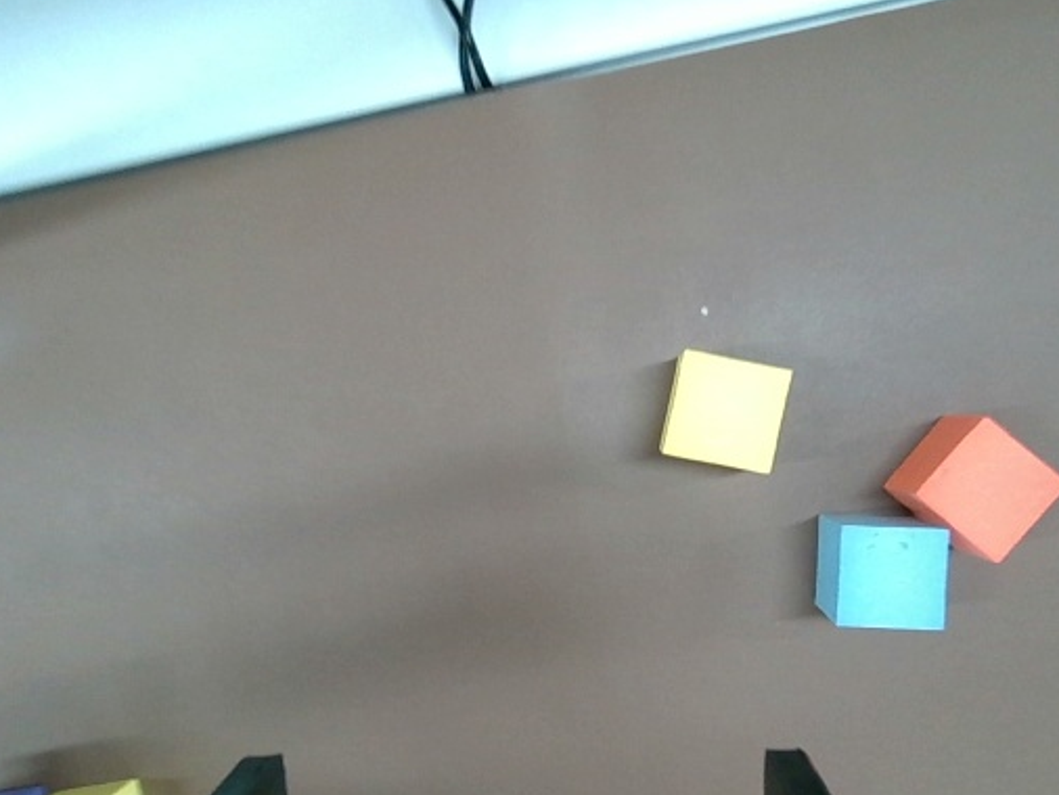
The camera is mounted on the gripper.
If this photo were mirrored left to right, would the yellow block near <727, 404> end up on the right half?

No

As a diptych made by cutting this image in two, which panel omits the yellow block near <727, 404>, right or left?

Left

